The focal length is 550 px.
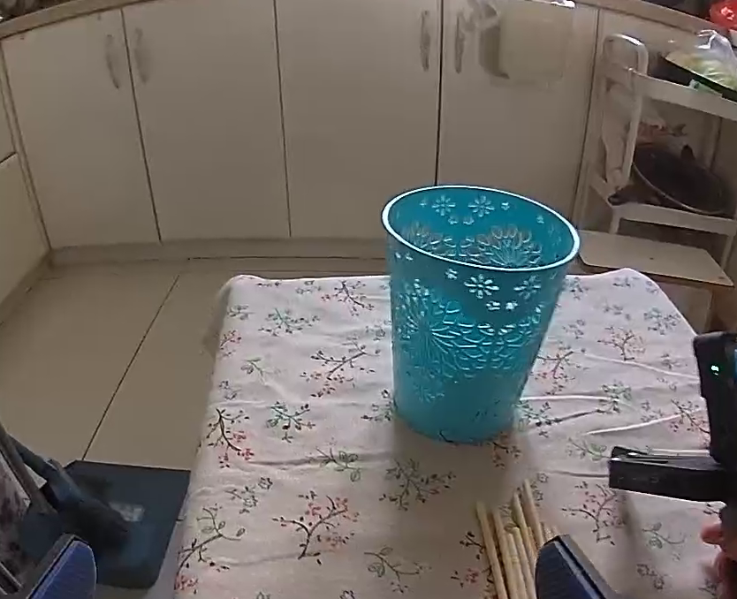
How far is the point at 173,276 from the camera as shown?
144.3 cm

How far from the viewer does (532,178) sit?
4.378 feet

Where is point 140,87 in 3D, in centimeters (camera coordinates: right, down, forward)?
(-54.9, -55.3, 121.5)

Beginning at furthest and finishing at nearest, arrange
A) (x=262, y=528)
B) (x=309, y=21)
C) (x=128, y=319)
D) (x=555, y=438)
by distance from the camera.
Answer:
(x=128, y=319) → (x=309, y=21) → (x=555, y=438) → (x=262, y=528)

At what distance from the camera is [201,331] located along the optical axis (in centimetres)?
124.0

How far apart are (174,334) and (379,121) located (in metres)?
0.708

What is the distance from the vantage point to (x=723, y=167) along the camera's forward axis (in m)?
1.161

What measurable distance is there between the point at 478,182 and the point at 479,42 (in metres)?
0.362

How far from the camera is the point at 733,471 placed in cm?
24.8

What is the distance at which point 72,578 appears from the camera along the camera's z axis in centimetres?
8.7

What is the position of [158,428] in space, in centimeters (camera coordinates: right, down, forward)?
(-40.9, 24.5, 98.5)

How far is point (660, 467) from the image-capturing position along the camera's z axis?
297mm

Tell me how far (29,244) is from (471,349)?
1.463 m

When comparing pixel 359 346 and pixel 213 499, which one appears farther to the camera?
pixel 359 346

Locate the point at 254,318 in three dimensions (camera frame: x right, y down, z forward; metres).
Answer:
(-0.112, 0.018, 0.528)

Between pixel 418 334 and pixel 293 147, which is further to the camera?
pixel 293 147

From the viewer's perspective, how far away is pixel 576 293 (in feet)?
1.921

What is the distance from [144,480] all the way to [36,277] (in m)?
0.906

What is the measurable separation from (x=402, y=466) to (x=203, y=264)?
48.59 inches

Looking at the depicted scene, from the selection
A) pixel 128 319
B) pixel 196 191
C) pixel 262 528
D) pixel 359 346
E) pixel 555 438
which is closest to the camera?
pixel 262 528

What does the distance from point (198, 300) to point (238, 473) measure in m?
1.046

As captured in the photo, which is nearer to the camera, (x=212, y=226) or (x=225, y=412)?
(x=225, y=412)

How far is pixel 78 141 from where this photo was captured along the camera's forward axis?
4.197 ft
